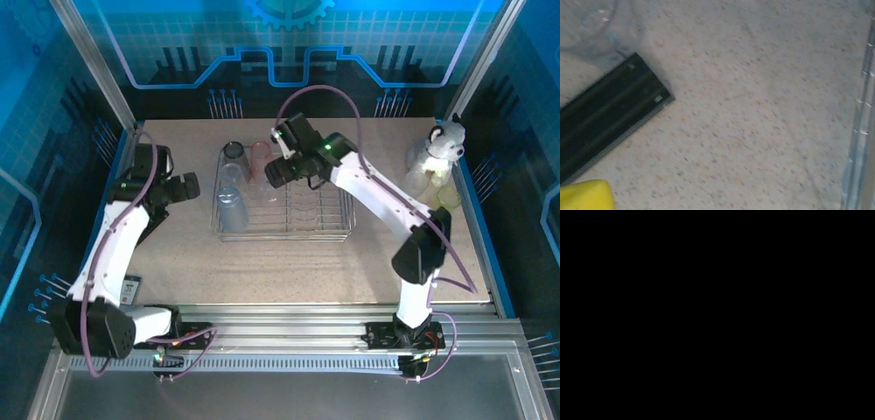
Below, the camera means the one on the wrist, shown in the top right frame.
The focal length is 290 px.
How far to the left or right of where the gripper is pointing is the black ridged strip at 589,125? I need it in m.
0.158 m left.
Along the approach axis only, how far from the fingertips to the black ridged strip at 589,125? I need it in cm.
Approx. 15.8 cm.
